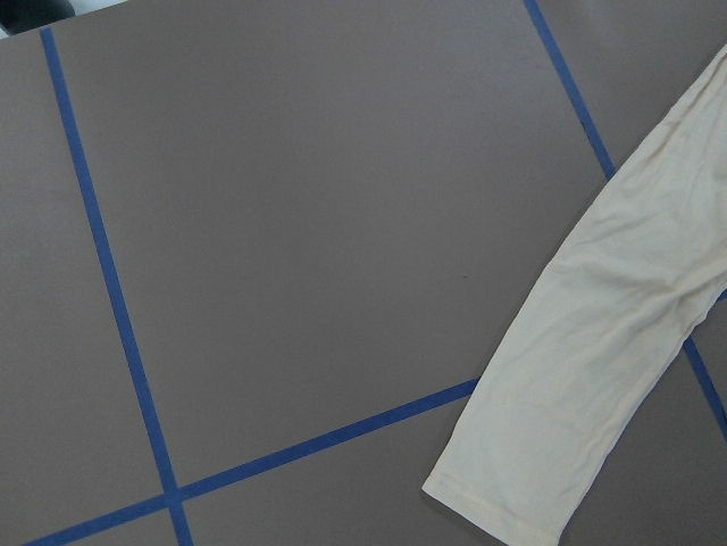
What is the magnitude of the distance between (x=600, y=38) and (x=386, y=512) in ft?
1.382

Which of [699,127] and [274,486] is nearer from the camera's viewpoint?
[274,486]

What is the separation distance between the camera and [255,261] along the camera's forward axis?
1.343 feet

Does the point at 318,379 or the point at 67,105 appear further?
the point at 67,105

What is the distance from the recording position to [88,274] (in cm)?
40.5

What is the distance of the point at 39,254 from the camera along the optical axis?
40.7 centimetres

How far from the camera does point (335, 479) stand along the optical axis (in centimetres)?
38.1

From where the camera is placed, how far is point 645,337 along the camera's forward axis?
40.2 centimetres

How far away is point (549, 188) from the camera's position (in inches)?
16.71

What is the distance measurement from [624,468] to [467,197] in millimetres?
232

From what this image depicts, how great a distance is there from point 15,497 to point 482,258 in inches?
15.10

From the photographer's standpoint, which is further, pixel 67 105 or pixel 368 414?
pixel 67 105

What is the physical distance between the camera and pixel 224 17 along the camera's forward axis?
447mm

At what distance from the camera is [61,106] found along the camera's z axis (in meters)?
0.430

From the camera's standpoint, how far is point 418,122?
1.420 feet

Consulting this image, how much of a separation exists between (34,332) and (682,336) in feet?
1.608

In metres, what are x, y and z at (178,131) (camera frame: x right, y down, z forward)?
(-0.150, -0.117, 0.428)

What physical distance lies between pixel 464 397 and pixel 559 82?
0.891ft

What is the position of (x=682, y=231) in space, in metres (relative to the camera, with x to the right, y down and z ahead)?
(0.252, -0.035, 0.418)

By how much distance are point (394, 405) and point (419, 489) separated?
2.42 inches

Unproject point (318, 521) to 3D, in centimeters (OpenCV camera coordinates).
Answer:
(-3.2, 17.4, 37.5)
